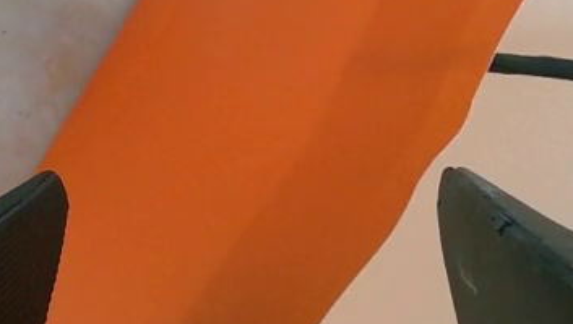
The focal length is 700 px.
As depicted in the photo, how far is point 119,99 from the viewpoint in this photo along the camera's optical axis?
0.302m

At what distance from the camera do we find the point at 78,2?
1.135 feet

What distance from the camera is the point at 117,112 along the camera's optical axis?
0.971 feet

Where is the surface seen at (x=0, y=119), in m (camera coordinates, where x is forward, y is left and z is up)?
(0.332, 0.138, 0.021)

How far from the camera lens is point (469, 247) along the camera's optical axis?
0.432ft

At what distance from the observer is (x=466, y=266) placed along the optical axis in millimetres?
134

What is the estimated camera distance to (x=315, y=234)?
6.42 inches

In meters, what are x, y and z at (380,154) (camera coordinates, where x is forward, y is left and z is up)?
(0.161, -0.021, 0.002)

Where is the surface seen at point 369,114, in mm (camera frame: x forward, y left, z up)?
(170, -20, 12)

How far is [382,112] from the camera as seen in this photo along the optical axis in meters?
0.167

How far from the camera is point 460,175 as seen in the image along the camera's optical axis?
0.144m

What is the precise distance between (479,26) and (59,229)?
0.101m

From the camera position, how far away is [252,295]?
0.168 metres
